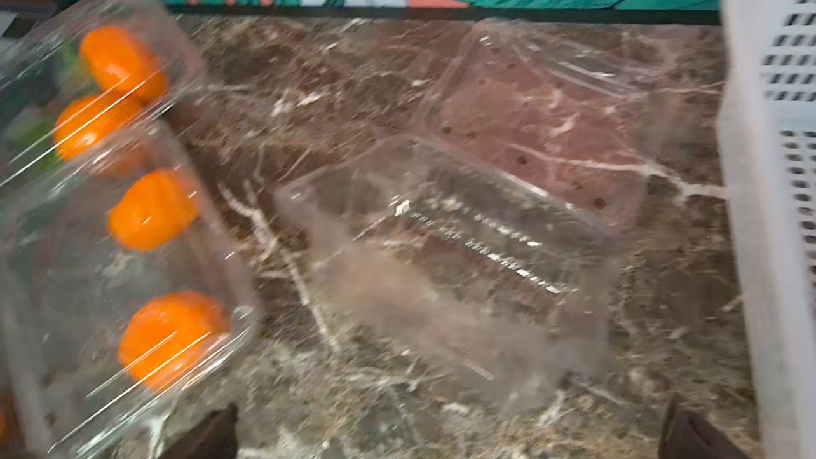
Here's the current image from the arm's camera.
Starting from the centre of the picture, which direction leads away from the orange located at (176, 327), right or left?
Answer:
right
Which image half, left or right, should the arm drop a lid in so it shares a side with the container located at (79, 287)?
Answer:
left
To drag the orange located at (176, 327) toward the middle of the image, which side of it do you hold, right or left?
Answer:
right
